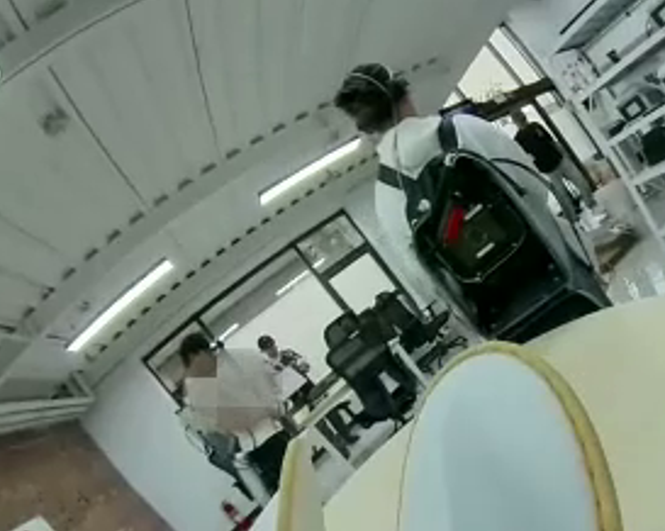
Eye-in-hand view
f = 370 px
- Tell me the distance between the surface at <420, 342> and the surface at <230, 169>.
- Roughly 9.0 ft.
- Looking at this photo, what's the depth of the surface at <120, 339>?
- Roughly 15.2 ft.
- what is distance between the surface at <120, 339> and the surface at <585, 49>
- About 19.0 ft, straight-line.
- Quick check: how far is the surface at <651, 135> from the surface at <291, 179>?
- About 10.5 ft apart.
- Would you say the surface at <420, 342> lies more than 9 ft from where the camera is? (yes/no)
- Yes
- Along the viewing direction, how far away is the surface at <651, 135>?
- Looks like 7.2 ft.
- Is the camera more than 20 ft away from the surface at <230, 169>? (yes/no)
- No
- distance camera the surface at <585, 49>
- Close to 8.4 ft.
